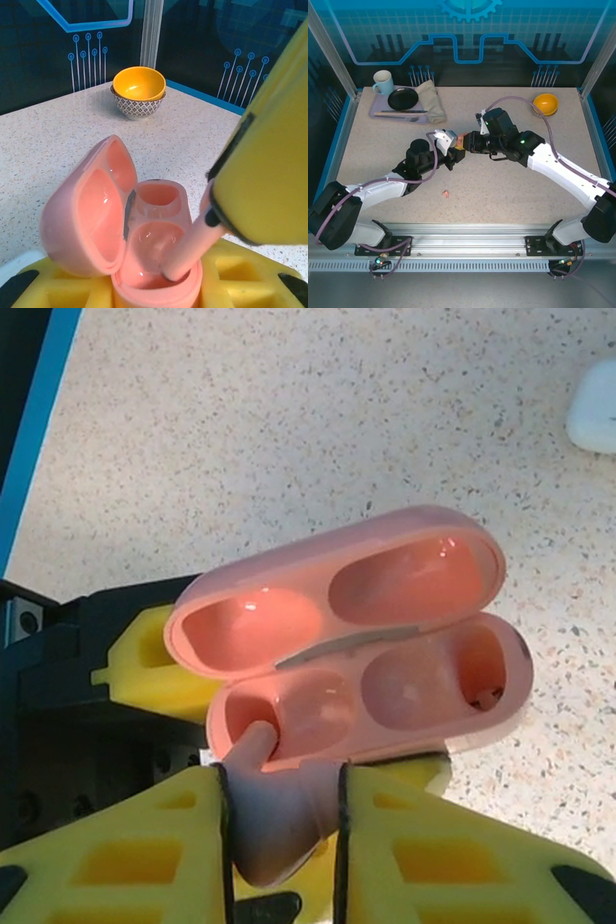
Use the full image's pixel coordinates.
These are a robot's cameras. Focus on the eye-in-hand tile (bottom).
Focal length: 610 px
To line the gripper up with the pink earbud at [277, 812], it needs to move 1 mm to the left.
